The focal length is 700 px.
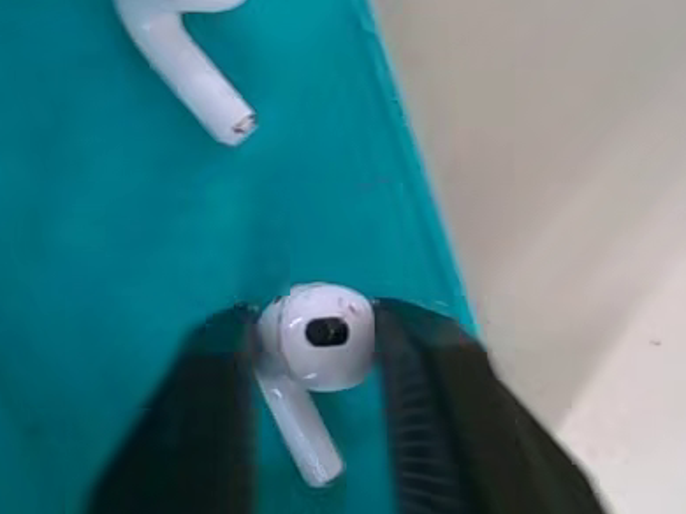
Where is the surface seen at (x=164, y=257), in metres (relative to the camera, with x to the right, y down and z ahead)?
(-0.030, 0.000, 0.113)

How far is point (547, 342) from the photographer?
0.428 feet

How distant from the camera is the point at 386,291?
0.12 m

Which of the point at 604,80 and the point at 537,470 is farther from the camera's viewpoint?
the point at 604,80

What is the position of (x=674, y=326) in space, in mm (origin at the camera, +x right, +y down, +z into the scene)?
(61, 13, 134)

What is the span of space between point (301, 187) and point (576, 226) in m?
0.05

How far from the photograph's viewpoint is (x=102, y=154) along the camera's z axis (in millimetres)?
108

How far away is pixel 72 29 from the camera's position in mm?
102

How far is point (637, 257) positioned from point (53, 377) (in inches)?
4.14

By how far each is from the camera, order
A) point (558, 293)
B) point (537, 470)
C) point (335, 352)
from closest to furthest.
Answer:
point (537, 470)
point (335, 352)
point (558, 293)

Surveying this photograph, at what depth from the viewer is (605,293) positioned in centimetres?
13.1

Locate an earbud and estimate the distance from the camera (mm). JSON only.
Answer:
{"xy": [312, 345], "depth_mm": 96}

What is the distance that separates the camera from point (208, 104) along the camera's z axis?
0.10m

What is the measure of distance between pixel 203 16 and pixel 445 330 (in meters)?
0.06

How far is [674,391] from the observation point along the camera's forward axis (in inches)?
5.38

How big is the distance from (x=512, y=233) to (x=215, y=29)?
61 mm

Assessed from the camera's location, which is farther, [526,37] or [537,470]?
[526,37]

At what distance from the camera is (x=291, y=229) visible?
11.5 centimetres
